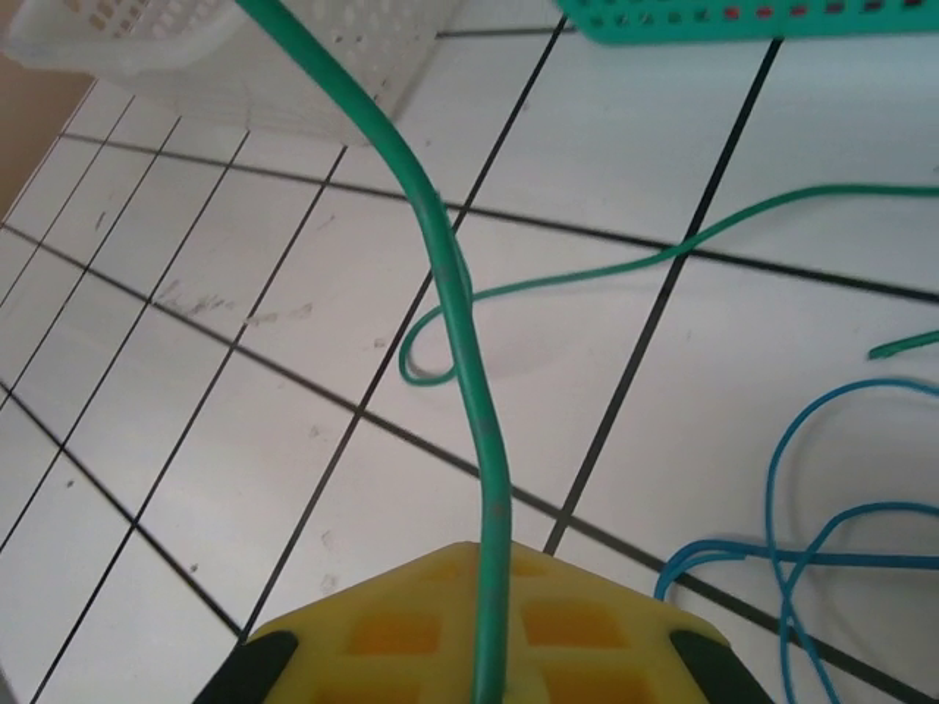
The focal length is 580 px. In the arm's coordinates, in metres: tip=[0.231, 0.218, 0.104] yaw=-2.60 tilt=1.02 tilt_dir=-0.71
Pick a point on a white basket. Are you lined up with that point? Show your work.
White basket: pixel (191, 55)
Going straight down, the gripper lands at: (631, 607)
Offset right in the picture: about -0.105 m
Offset up in the picture: about 0.183 m
Picture right, in the arm's axes = (cos(yaw), sin(yaw)) = (cos(-2.60), sin(-2.60)) = (-0.857, -0.516)
Picture up, in the arm's axes = (-sin(yaw), cos(yaw)) = (0.516, -0.857)
Move = offset right * picture right + offset up * picture up = -0.105 * (-0.857, -0.516) + 0.183 * (0.516, -0.857) = (0.184, -0.103) m
Target = tip + move = (0.231, 0.218) + (0.184, -0.103) = (0.415, 0.115) m
Distance to move = sqrt(0.184^2 + (-0.103)^2) = 0.211 m
Lined up (within 0.02 m)? 0.211 >= 0.02, so no
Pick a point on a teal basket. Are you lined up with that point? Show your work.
Teal basket: pixel (608, 21)
Going straight down, the gripper lands at: (631, 607)
Offset right in the picture: about 0.030 m, after correcting for the viewing angle (in raw pixels, the point is left of the landing spot)
Offset up in the picture: about 0.212 m
Picture right, in the arm's axes = (cos(yaw), sin(yaw)) = (cos(-2.60), sin(-2.60)) = (-0.857, -0.516)
Picture up, in the arm's axes = (-sin(yaw), cos(yaw)) = (0.516, -0.857)
Move = offset right * picture right + offset up * picture up = 0.030 * (-0.857, -0.516) + 0.212 * (0.516, -0.857) = (0.084, -0.197) m
Target = tip + move = (0.231, 0.218) + (0.084, -0.197) = (0.315, 0.021) m
Distance to move = sqrt(0.084^2 + (-0.197)^2) = 0.214 m
Lined up (within 0.02 m)? 0.214 >= 0.02, so no
